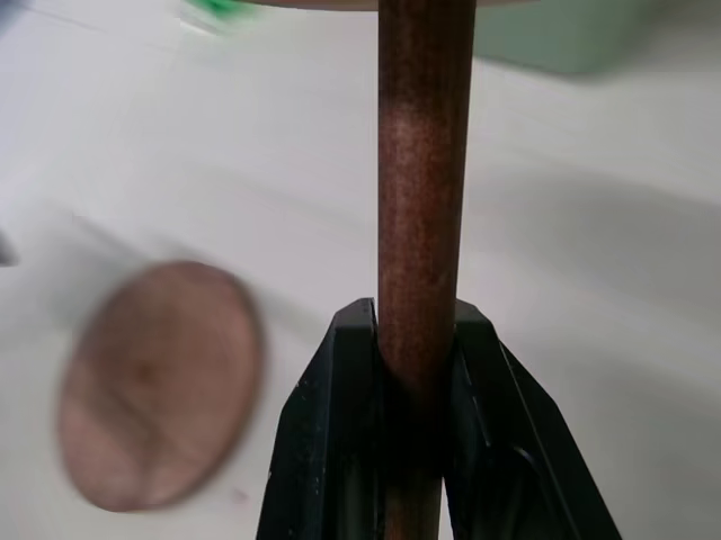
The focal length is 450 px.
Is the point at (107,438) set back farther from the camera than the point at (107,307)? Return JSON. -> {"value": false}
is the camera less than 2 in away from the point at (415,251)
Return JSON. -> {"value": false}
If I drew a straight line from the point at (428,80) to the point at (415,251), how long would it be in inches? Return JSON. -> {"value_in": 1.0}
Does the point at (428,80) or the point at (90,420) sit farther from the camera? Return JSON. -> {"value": "point at (90,420)"}
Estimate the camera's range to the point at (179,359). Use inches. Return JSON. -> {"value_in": 9.9}
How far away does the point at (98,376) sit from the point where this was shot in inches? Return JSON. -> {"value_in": 10.5}
